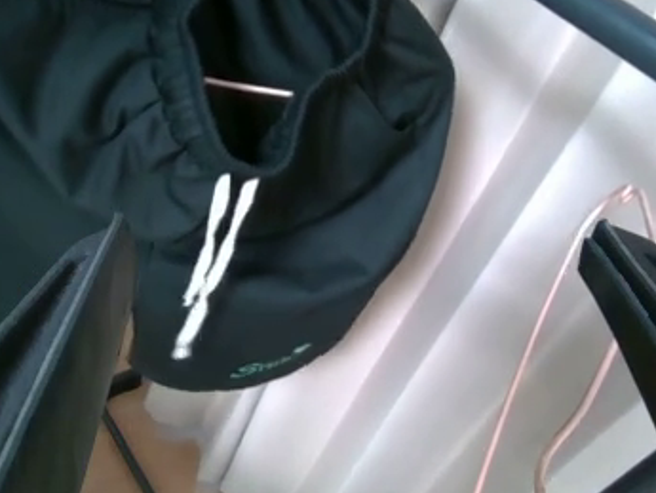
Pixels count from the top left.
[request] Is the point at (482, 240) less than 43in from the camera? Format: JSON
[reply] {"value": true}
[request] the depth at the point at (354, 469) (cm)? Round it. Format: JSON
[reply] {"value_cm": 101}
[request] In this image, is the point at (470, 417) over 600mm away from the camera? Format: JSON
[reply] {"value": true}
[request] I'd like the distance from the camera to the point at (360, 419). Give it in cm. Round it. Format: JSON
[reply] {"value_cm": 100}
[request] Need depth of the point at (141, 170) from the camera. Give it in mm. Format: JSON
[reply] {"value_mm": 518}
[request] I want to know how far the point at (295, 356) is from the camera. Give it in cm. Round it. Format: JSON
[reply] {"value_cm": 72}
